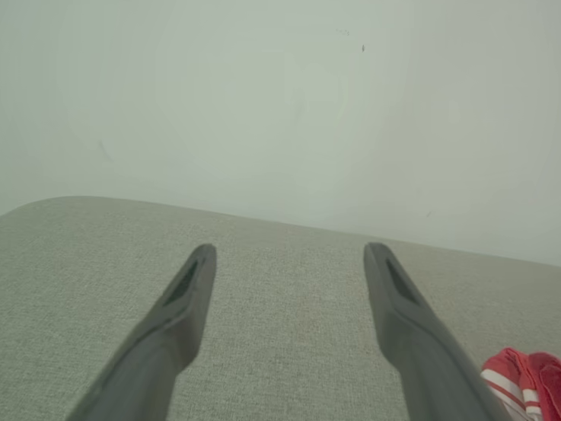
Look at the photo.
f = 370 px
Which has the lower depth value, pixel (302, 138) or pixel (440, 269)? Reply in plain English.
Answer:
Comparing pixel (302, 138) and pixel (440, 269), the smaller distance from the camera belongs to pixel (440, 269).
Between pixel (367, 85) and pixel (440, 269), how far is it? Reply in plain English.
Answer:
The estimated distance from pixel (367, 85) to pixel (440, 269) is 31.3 cm.
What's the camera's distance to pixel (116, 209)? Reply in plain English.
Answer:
The range from the camera to pixel (116, 209) is 47.5 cm.
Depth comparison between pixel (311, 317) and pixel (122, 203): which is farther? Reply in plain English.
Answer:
Between pixel (311, 317) and pixel (122, 203), the one lying at greater depth is pixel (122, 203).
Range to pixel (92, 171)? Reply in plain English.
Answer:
In camera coordinates, pixel (92, 171) has a depth of 63.8 cm.
